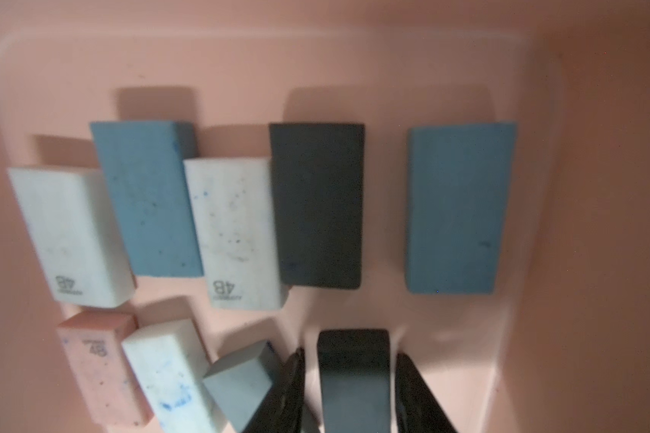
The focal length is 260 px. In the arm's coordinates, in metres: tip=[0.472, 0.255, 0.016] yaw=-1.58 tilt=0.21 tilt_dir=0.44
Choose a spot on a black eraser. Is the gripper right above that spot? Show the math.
Black eraser: at (351, 387)
Spot straight below the gripper: (354, 365)
Offset right in the picture ≈ 0.000 m
Offset up in the picture ≈ 0.001 m
Picture right, in the arm's axes = (cos(yaw), sin(yaw)) = (cos(-1.58), sin(-1.58)) = (-0.009, -1.000)
Picture up, in the arm's axes = (-sin(yaw), cos(yaw)) = (1.000, -0.009)
Move = offset right × picture right + offset up × picture up = 0.000 × (-0.009, -1.000) + 0.001 × (1.000, -0.009) = (0.001, 0.000) m
Target = tip + move = (0.472, 0.255) + (0.001, 0.000) = (0.473, 0.255) m
Length of the move = √(0.001² + 0.000²) = 0.001 m
Lined up (within 0.02 m)? 0.001 < 0.02, so yes
